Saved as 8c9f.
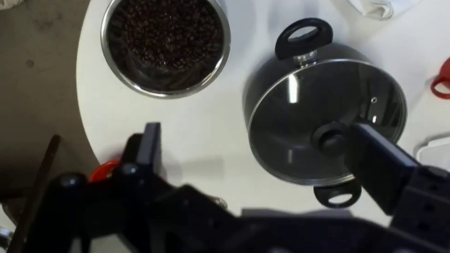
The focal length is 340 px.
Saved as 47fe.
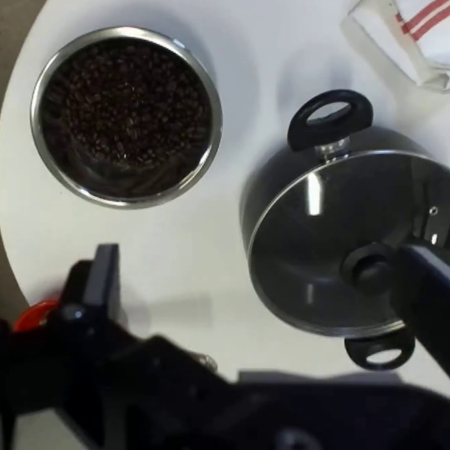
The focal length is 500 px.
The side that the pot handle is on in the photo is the right.
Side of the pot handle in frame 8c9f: right.
